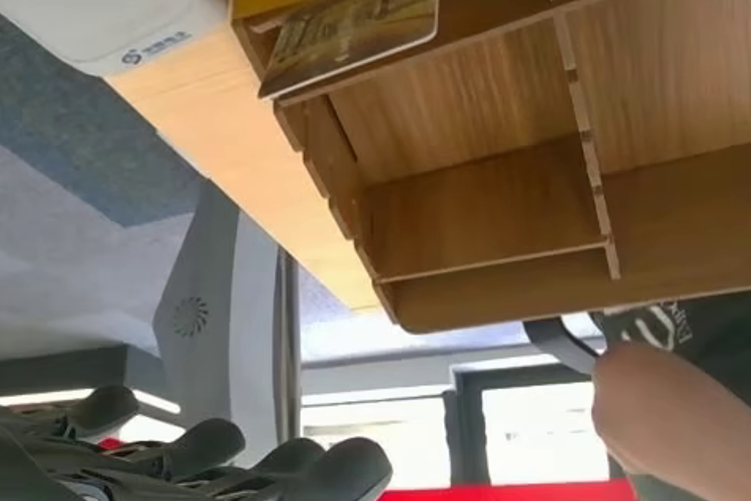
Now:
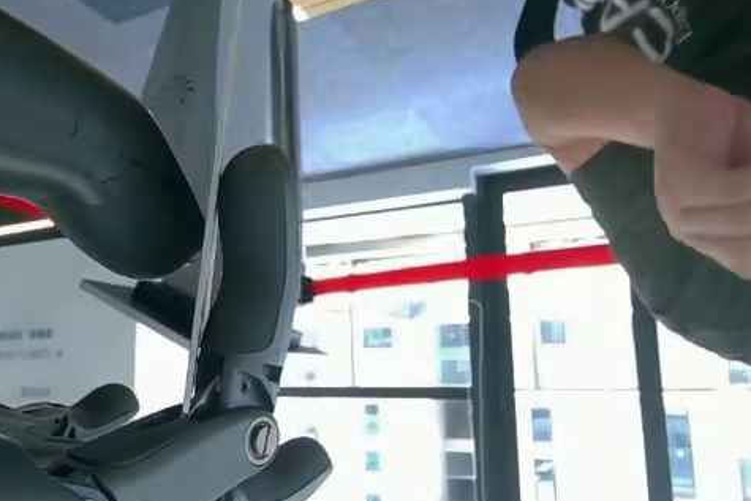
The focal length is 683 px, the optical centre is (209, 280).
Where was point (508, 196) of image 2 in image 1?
[487, 393]
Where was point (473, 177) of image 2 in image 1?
[452, 375]
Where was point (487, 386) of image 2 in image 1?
out of view
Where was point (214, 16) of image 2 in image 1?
[230, 246]
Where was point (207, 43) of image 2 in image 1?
[223, 270]
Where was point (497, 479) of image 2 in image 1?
out of view
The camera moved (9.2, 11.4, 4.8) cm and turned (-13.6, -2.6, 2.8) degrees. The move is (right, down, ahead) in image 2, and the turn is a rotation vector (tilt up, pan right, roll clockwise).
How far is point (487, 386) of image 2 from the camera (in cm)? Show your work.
Match in image 1: out of view, so can't triangulate
Estimated depth ≈ 335.6 cm
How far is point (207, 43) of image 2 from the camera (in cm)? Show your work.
Match in image 1: (223, 270)
Lens distortion: small
With the camera's turn undone = (223, 270) rotated by (13.6, 2.6, -2.8) degrees = (251, 103)
Disparity in y = 103 − 43 = 60 px
Pixels from centre = 103 − 280 = -177 px
Depth = (focal length × move down − pixels from centre × move ahead) / disparity = (683 × 11.4 − (-177) × 4.8) / 60 = (7786.2 − (-849.6)) / 60 = 8635.8 / 60 = 143.9 cm
